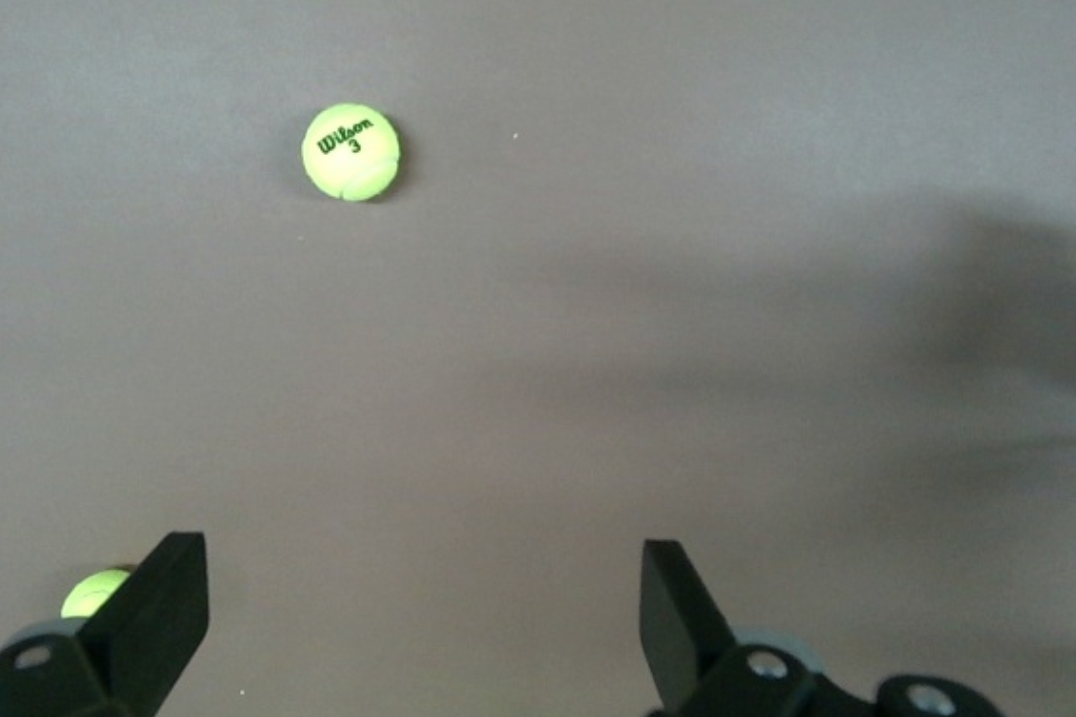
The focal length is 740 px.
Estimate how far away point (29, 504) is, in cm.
61.0
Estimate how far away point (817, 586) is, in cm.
64.1
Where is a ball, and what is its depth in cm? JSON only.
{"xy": [348, 149], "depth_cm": 50.6}
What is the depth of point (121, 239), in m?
0.574
